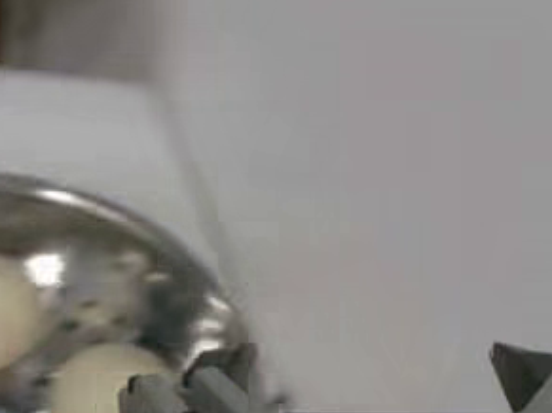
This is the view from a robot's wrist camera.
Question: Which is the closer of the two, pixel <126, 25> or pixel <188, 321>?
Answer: Pixel <188, 321> is in front.

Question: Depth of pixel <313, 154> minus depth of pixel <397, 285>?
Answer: That's about 3.9 in.

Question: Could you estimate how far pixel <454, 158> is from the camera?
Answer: Roughly 17.5 in from the viewpoint.

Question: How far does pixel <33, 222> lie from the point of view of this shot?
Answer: The camera is 17.3 in from pixel <33, 222>.

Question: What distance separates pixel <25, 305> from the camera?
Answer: Close to 16.1 in.

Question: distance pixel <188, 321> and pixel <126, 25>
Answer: I'd say 30.6 in.

